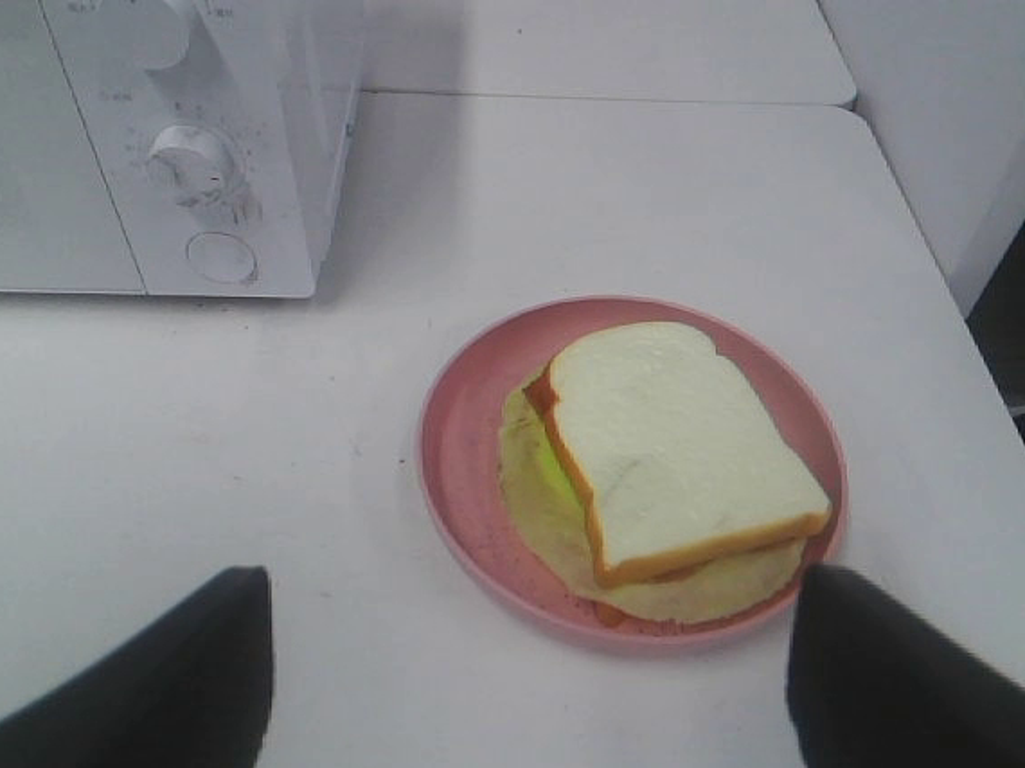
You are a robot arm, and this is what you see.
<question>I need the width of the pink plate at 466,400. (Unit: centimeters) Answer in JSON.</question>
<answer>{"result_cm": 20.5}</answer>
